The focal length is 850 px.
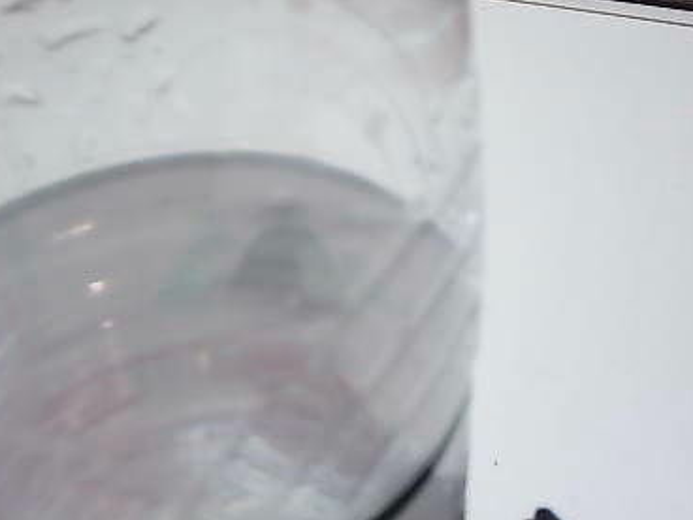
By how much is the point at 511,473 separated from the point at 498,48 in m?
0.25

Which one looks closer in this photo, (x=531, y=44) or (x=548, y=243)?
(x=548, y=243)

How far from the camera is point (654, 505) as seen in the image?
8.43 inches

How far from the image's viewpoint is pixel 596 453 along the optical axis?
227mm

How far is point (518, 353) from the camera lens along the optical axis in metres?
0.26

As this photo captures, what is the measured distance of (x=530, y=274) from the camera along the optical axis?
0.932 feet

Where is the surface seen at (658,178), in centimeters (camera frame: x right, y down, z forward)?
(11.3, -3.0, 32.1)

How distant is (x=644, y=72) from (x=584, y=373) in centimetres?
19.2

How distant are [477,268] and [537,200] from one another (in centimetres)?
4.5

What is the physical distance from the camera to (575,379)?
0.25 metres

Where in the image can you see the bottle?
(130, 325)

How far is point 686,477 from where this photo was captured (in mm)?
220

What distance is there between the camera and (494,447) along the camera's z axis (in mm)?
230

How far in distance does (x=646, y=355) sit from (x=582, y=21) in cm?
23.6

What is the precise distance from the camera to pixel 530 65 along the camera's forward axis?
0.40 m

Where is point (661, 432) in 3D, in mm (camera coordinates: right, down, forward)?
(81, 44, 231)
